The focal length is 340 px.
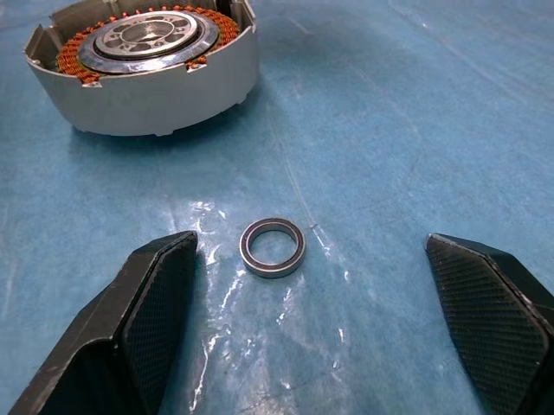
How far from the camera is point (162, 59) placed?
13.1cm

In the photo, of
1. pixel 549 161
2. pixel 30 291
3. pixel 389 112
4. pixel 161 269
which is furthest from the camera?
pixel 389 112

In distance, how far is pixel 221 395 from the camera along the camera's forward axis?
0.08 m

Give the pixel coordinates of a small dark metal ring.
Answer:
[273,248]

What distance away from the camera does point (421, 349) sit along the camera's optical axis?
8.6cm

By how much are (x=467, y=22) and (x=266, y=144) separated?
6.61 inches

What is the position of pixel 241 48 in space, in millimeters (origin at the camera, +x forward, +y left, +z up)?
(128, 11, 61)

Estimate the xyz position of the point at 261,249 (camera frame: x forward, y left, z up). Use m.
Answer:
(0.108, 0.003, -0.012)

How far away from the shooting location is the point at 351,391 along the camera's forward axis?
8.2 cm

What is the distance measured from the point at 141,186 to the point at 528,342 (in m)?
0.12

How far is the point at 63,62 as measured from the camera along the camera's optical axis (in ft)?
0.45

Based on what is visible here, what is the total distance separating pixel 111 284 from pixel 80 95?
8.1 centimetres

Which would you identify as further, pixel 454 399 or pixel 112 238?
pixel 112 238

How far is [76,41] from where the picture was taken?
151 millimetres

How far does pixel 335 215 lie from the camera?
0.12 metres

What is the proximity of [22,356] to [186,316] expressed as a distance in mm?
44

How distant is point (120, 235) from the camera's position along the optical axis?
0.12 metres

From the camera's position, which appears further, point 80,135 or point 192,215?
point 80,135
